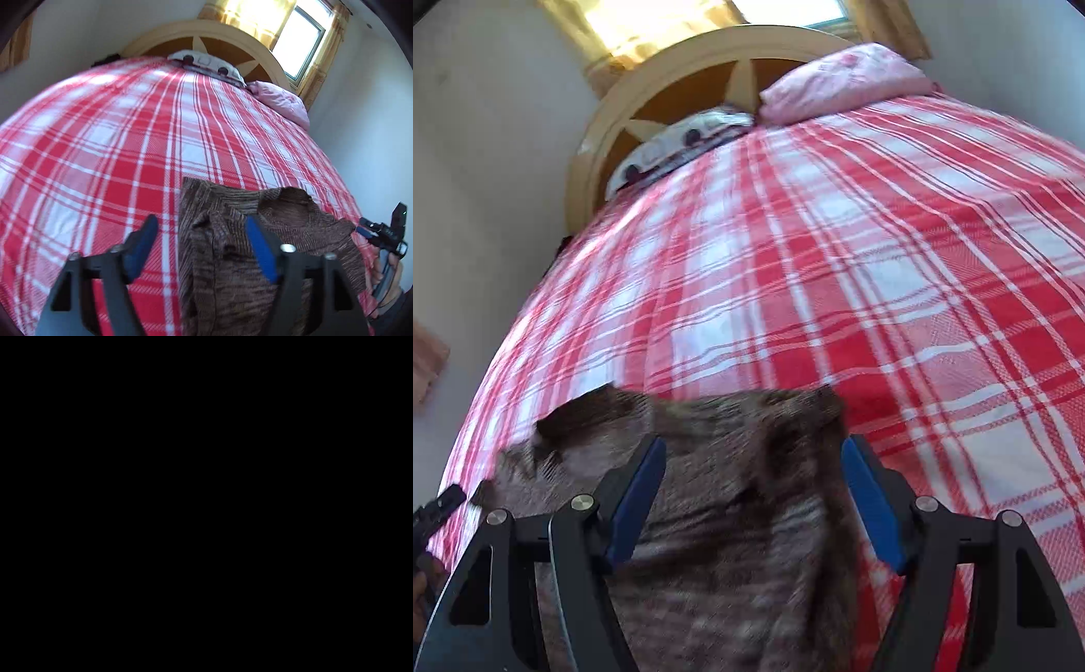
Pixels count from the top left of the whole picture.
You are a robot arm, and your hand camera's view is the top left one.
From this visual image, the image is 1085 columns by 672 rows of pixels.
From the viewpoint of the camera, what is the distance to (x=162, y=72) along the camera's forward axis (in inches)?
27.04

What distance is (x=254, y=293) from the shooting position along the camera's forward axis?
0.430 feet

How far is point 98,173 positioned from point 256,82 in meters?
1.346

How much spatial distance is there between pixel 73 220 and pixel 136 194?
0.089 m

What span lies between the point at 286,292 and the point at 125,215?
168 millimetres

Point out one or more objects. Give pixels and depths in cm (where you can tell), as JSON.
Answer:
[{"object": "red-and-white plaid bedspread", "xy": [108, 144], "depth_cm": 22.0}, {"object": "cream arched headboard", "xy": [206, 33]}, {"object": "small soft garment", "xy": [232, 247], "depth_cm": 15.9}]

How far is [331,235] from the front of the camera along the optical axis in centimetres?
24.5

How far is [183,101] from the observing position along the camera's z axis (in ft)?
1.500

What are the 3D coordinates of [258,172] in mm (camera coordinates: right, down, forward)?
(113, -7, 307)

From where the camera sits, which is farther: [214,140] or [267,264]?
[214,140]

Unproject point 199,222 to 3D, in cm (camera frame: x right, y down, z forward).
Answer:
(-0.3, 5.0, 16.4)

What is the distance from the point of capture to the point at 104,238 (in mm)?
132

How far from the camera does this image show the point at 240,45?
106.0 cm

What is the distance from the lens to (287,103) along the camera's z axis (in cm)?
105.5

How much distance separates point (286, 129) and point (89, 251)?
0.906m

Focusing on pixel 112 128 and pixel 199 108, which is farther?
pixel 199 108

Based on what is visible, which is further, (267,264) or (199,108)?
(199,108)

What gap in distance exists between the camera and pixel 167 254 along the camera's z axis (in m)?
0.148
